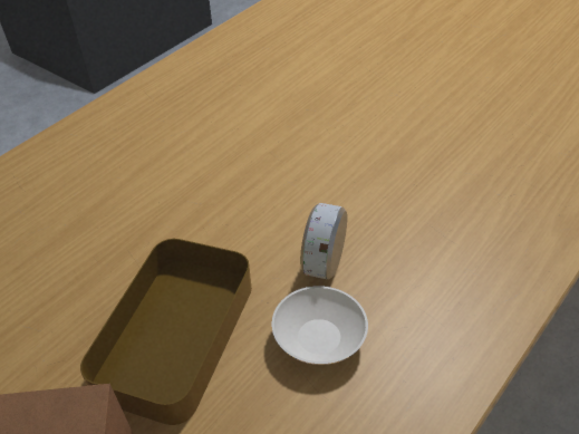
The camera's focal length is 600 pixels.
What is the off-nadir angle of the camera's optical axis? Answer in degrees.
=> roughly 46°
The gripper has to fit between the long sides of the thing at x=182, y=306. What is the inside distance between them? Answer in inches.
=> roughly 4.6 inches
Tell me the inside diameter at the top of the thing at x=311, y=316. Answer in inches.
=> roughly 3.8 inches
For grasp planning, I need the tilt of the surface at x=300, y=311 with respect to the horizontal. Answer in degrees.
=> roughly 39°
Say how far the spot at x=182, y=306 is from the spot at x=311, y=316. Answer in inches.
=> roughly 5.9 inches
